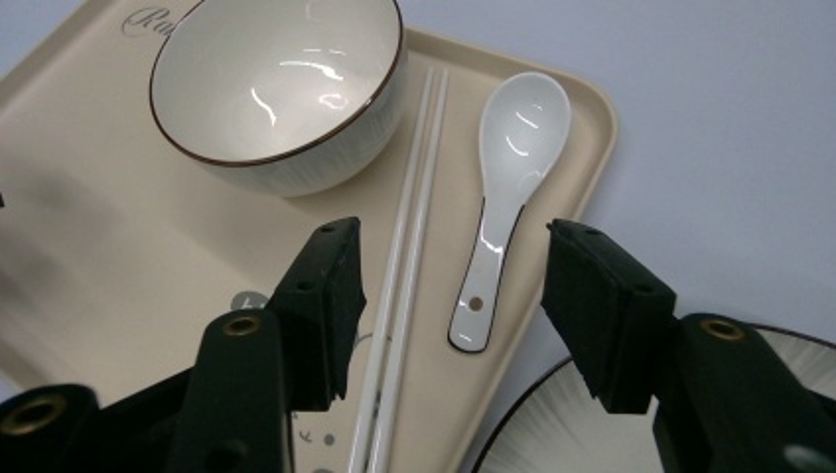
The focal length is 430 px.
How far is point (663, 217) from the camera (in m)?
0.197
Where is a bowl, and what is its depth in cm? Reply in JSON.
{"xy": [280, 73], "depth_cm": 22.6}
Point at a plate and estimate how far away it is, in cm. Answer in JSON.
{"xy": [558, 434], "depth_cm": 15.6}
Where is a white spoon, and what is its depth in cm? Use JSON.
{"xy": [527, 115], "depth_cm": 20.7}
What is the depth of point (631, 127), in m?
0.217
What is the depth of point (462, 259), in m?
0.200
